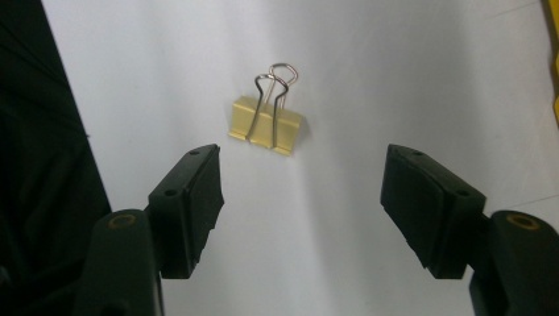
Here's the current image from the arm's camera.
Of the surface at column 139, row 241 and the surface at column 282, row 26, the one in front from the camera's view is the surface at column 139, row 241.
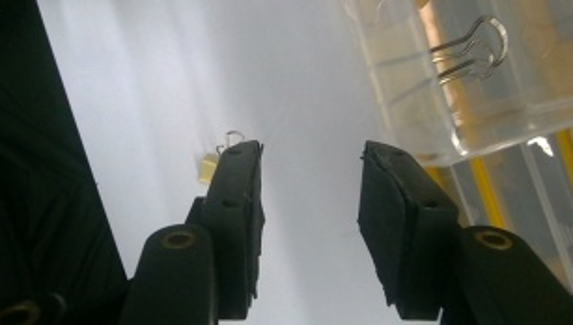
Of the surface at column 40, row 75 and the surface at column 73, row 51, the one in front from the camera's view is the surface at column 73, row 51.
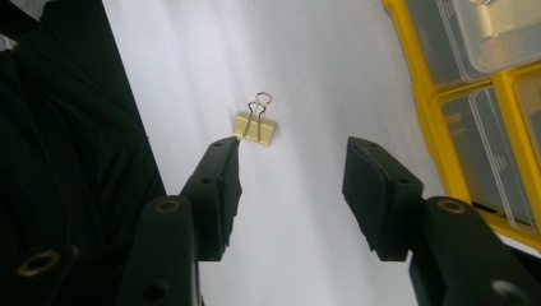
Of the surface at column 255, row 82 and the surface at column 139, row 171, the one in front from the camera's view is the surface at column 255, row 82.
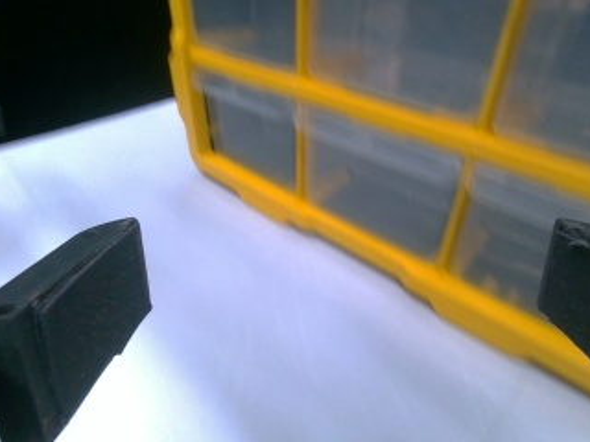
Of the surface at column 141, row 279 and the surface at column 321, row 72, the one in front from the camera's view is the surface at column 141, row 279.
